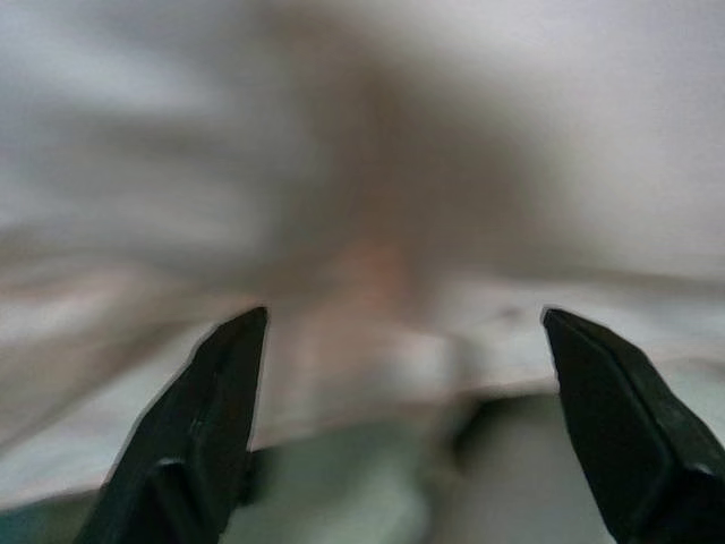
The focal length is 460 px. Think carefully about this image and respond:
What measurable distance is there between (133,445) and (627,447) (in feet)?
0.26

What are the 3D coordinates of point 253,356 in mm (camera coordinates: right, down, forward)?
(-24, 20, 102)

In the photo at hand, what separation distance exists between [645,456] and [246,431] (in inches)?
2.84

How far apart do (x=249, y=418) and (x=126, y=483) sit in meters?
0.04

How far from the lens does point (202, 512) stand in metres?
0.07

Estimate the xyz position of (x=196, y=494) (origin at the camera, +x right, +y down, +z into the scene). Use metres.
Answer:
(-0.025, 0.035, 0.069)

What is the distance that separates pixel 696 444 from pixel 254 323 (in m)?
0.08

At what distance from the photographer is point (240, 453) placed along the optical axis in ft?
0.29

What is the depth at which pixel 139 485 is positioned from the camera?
62mm

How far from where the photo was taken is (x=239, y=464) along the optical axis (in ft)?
0.29

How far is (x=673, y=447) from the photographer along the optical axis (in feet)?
0.22

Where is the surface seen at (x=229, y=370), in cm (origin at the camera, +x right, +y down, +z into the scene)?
(-2.4, 1.9, 8.3)

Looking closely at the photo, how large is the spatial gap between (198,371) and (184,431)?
0.01 meters

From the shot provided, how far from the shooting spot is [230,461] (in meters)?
0.08

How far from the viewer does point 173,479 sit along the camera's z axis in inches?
2.62

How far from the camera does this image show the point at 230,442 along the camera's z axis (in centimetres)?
8.2

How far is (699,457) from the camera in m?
0.07
